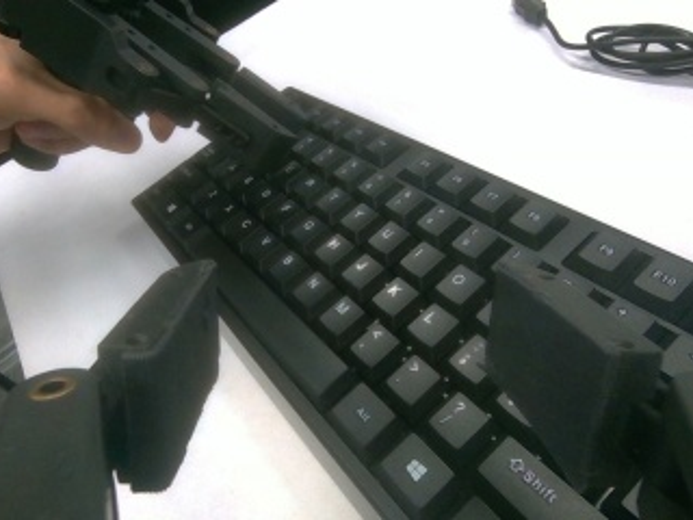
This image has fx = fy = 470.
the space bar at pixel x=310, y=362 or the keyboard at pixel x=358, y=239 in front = the space bar
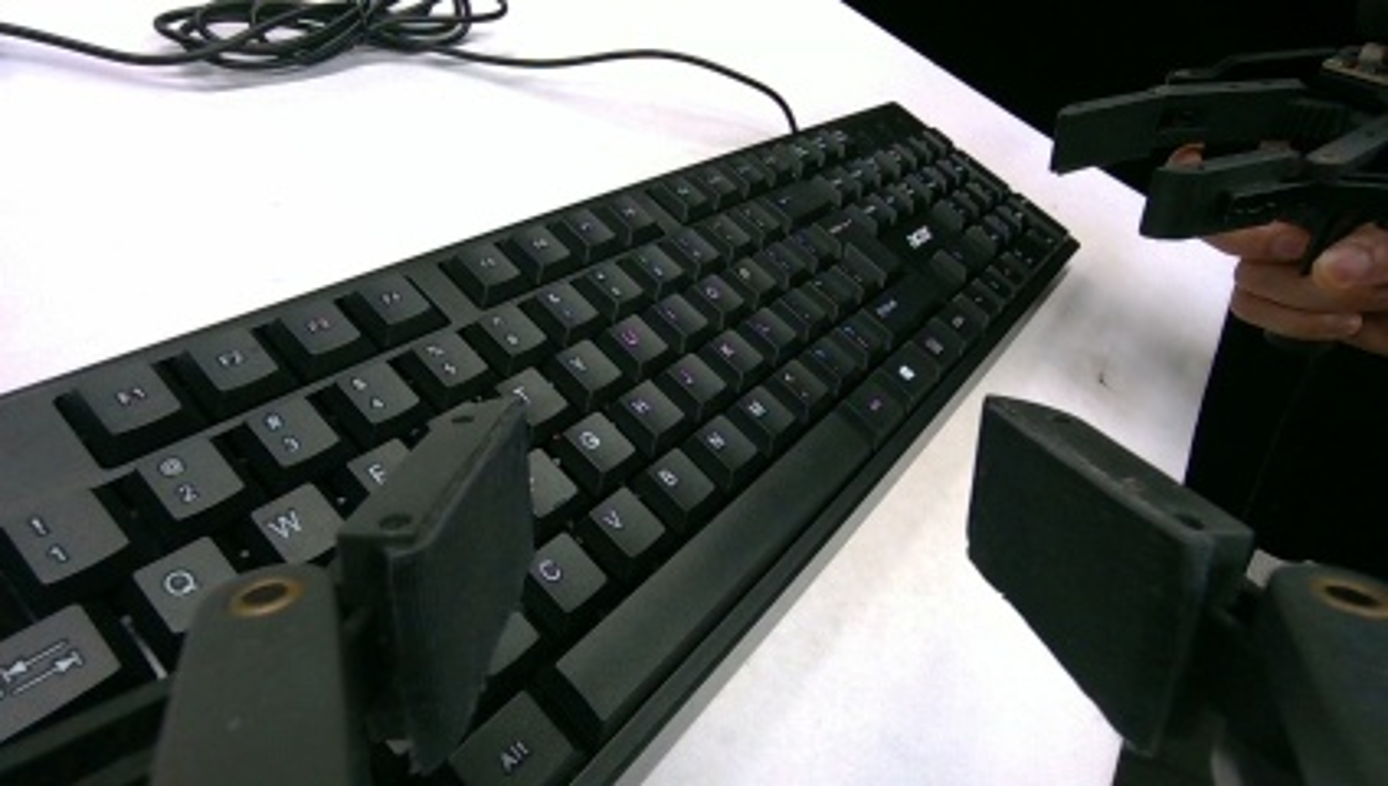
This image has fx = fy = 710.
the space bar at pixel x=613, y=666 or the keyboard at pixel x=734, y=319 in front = the space bar
